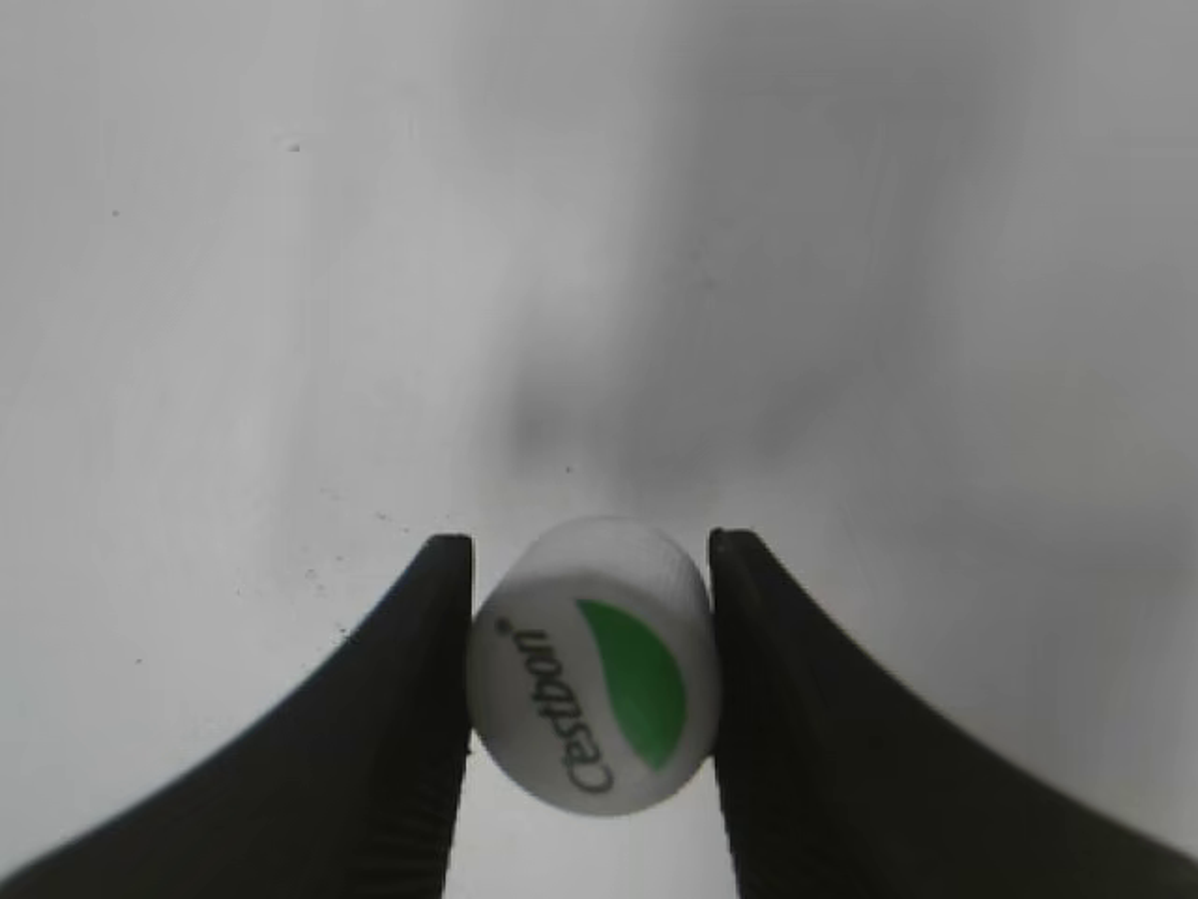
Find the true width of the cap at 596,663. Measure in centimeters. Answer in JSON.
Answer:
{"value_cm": 2.9}
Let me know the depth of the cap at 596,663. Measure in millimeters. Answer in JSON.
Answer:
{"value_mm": 99}
